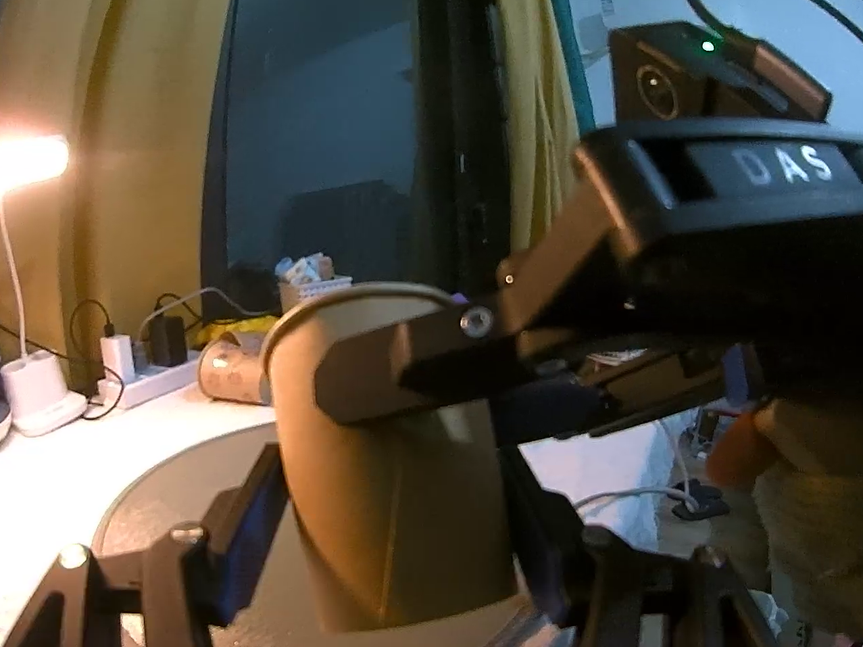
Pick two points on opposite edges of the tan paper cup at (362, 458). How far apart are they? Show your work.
Real size ≈ 5.4 cm
Endpoints: (286, 474), (492, 432)
Size in pixels = √((492 − 286)² + (474 − 432)²) = 210 px
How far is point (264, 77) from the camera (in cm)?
72.8
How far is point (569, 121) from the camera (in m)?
1.100
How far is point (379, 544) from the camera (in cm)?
8.8
